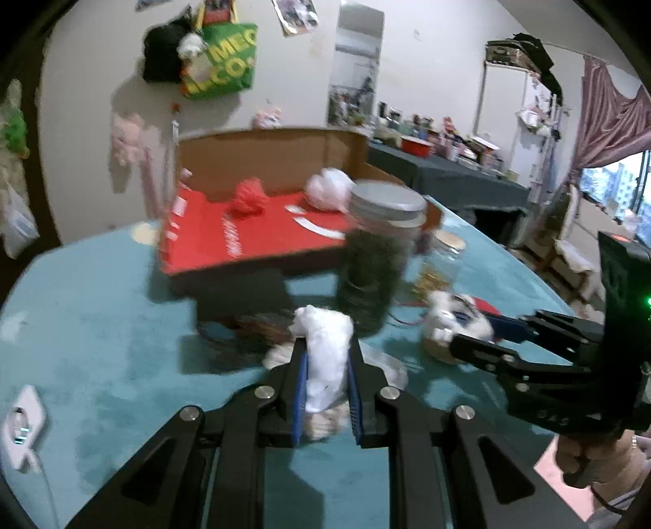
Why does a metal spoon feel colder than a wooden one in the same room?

Metal conducts heat away from your hand faster than wood does, so it feels colder even at the same temperature.

What margin of depth does the point at column 363, row 296 have over the point at column 234, row 335? Round it.

0.04 meters

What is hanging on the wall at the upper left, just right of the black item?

It is a green bag with a colourful design on it.

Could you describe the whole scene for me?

A gripper is holding a crumpled white piece of material over a blue-green table with an open cardboard box, glass jars and other odds and ends. A second black gripper reaches in from the right, with a person's hand near it. Behind the table are a white wall with hanging items, a mirror, a cluttered dark counter and a curtained window.

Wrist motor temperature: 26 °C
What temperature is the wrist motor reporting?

The wrist motor is reporting 26 °C.

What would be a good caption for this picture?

A gripper holds a crumpled white wad above a cluttered table in a lived-in room.

Which is nearer in depth, the point at column 499, row 455 or the point at column 224, row 296?

The point at column 499, row 455

What distance is the white wad at column 328, row 350 from the camera at? Round it.

0.10 meters

